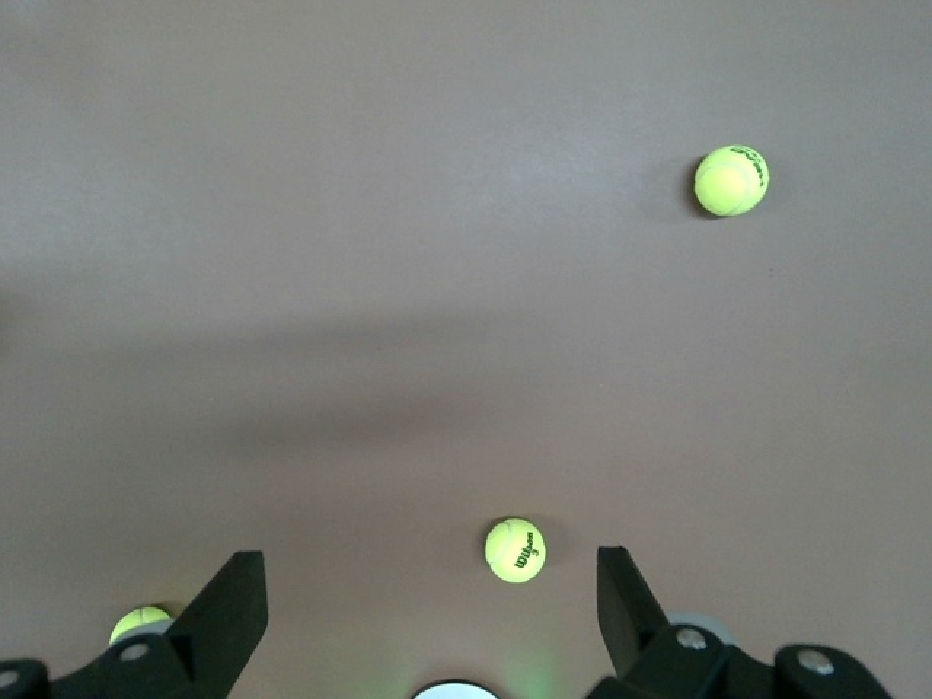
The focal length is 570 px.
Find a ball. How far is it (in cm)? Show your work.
Location: (733, 175)
Edge pixels: (721, 149), (742, 213)
Size in the image = √((742 - 721)² + (213 - 149)²) = 67 px
True size ≈ 6.4 cm
Depth = focal length × true size / size in the image = 570 × 6.4 / 67 = 54.4 cm
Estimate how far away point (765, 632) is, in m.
0.69
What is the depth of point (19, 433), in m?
0.66
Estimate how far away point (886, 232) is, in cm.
58.8
